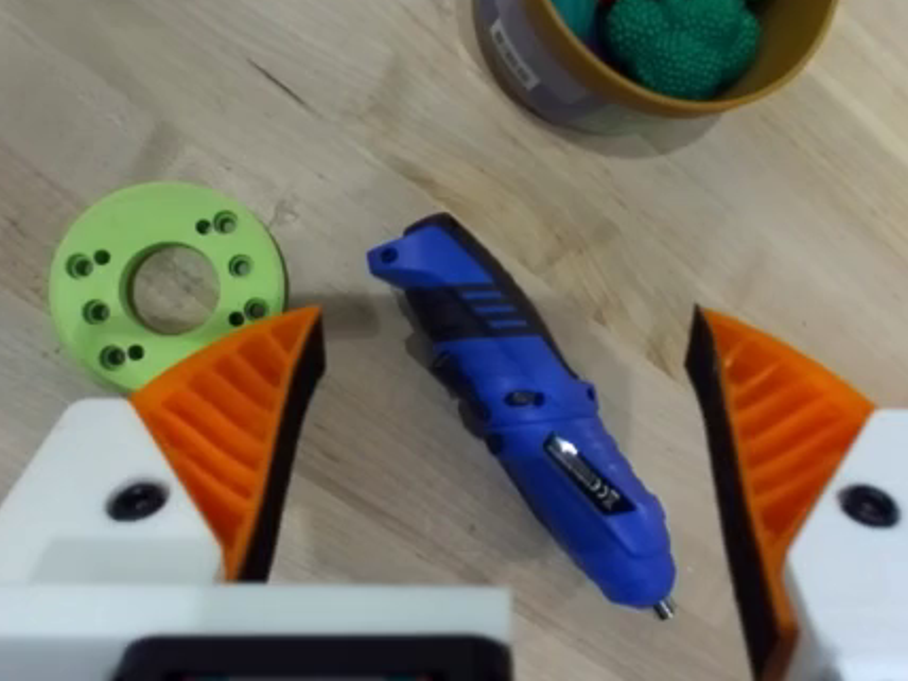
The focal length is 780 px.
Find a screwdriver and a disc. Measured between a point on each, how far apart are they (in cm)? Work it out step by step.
Screwdriver: at (529, 416), depth ≈ 31.2 cm
Disc: at (168, 283), depth ≈ 32.3 cm
Gap in the image plane ≈ 15.9 cm
Depth gap = 32.3 - 31.2 = 1.1 cm
Total distance = sqrt(gap in the image plane^2 + depth gap^2) = sqrt(15.9^2 + 1.1^2) = 15.9 cm
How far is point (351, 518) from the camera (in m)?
0.338
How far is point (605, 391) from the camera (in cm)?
37.0
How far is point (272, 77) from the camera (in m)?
0.338
